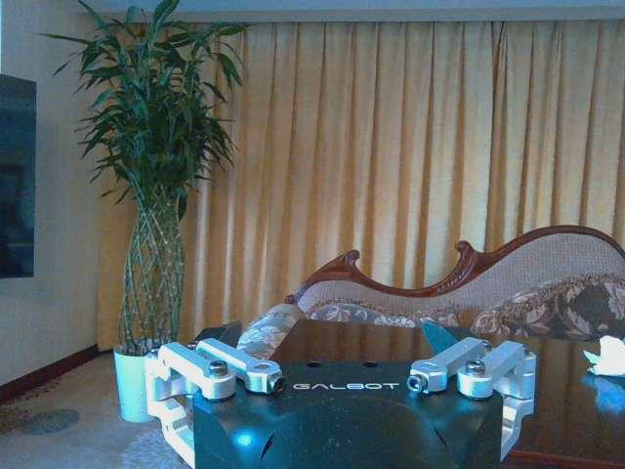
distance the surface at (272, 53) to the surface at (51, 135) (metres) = 1.459
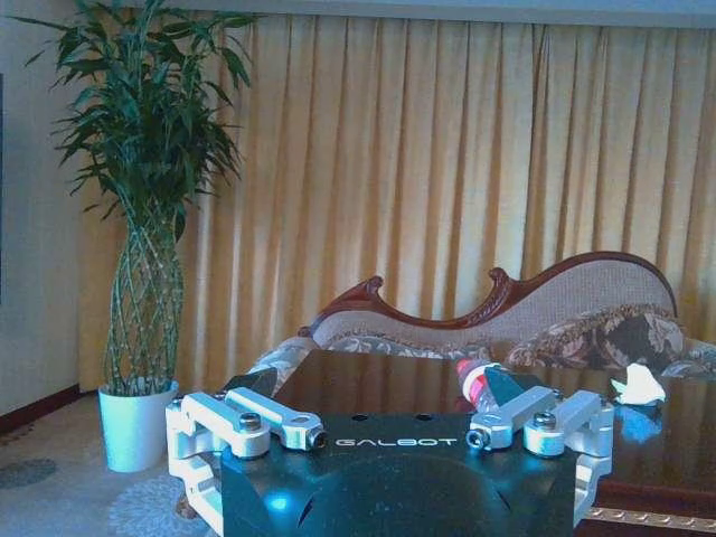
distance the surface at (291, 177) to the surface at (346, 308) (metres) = 0.968
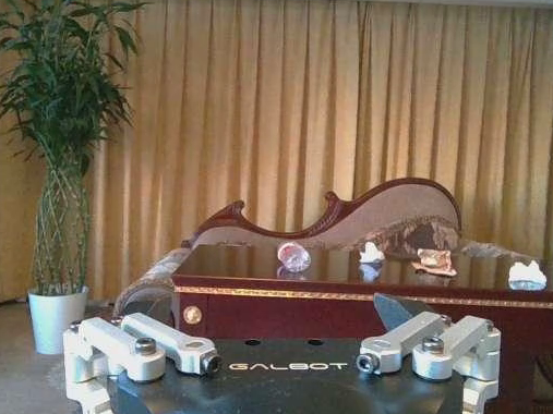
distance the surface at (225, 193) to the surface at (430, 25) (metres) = 1.943
